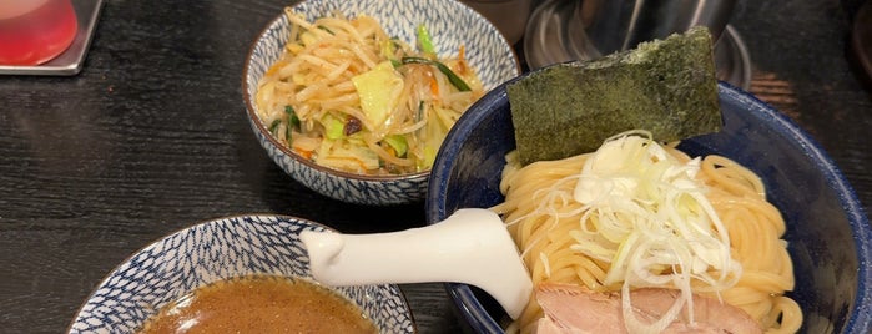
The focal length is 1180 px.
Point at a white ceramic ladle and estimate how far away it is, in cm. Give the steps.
Location: (427, 258)
Edge pixels: (307, 248), (522, 263)
Span in the image = √((522 - 307)² + (263 - 248)²) = 216 px
Real span ≈ 9.9 cm
Distance = focal length · real span / span in the image = 1180 · 9.9 / 216 = 54.1 cm
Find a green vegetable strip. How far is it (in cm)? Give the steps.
Location: (442, 70)
Edge pixels: (403, 57), (470, 89)
Span in the image = √((470 - 403)² + (89 - 57)²) = 74 px
Real span ≈ 4.6 cm
Distance = focal length · real span / span in the image = 1180 · 4.6 / 74 = 73.4 cm
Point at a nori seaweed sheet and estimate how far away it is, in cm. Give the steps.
Location: (619, 97)
Edge pixels: (514, 122), (714, 75)
Span in the image = √((714 - 514)² + (122 - 75)²) = 205 px
Real span ≈ 10.8 cm
Distance = focal length · real span / span in the image = 1180 · 10.8 / 205 = 62.2 cm
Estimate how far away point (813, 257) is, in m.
0.605
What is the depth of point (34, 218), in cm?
68.0
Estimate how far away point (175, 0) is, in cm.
83.1
